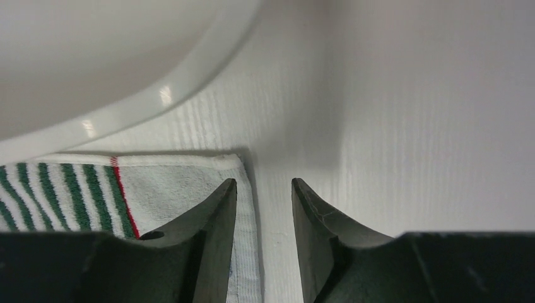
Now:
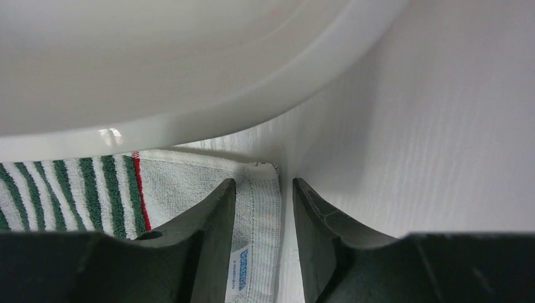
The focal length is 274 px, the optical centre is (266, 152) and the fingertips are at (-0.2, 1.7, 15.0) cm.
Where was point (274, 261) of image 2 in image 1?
[254, 246]
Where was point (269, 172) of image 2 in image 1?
[234, 161]
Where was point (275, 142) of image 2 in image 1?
[236, 134]
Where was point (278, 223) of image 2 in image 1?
[251, 209]
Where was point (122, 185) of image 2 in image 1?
[106, 194]
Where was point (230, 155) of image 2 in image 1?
[198, 152]
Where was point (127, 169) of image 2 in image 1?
[109, 178]
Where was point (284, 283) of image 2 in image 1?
[268, 268]
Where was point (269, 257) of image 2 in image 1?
[249, 242]
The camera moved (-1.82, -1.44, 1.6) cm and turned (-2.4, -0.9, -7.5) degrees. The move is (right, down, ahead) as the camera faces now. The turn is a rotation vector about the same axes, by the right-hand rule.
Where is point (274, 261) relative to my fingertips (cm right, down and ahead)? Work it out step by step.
Same point in image 1: (254, 246)
Lens distortion: small
Without the rotation = (254, 246) rotated by (2.4, 0.9, 7.5) degrees = (247, 231)
Disparity in y = 231 - 261 = -30 px
Pixels from centre = 231 - 152 = 79 px
Depth = (focal length * move down - pixels from centre * move ahead) / disparity = (274 * (-1.44) - 79 * 1.6) / (-30) = (-394.56 - 126.4) / (-30) = -520.96 / (-30) = 17.4 cm
Right of the camera = (x - centre x) * depth / focal length = (274 - 266) * 17.4 / 274 = 0.5 cm
Down from the camera = (y - centre y) * depth / focal length = (261 - 152) * 17.4 / 274 = 6.9 cm
Offset = (right, down, depth) - fingertips = (0.5, 6.9, 17.4) - (-0.2, 1.7, 15.0) = (0.7, 5.2, 2.4) cm
Between the fingers? no
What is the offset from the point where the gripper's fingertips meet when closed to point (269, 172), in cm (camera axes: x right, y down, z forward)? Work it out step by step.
Same point in image 1: (234, 161)
Lens distortion: small
Without the rotation = (234, 161) rotated by (2.4, 0.9, 7.5) degrees = (238, 146)
Disparity in x = 238 - 269 = -31 px
Pixels from centre = 238 - 266 = -28 px
Depth = (focal length * move right - pixels from centre * move ahead) / disparity = (274 * (-1.82) - (-28) * 1.6) / (-31) = (-498.68 - (-44.8)) / (-31) = -453.88 / (-31) = 14.6 cm
Right of the camera = (x - centre x) * depth / focal length = (269 - 266) * 14.6 / 274 = 0.2 cm
Down from the camera = (y - centre y) * depth / focal length = (172 - 152) * 14.6 / 274 = 1.1 cm
Offset = (right, down, depth) - fingertips = (0.2, 1.1, 14.6) - (-0.2, 1.7, 15.0) = (0.4, -0.6, -0.4) cm
Between the fingers? yes
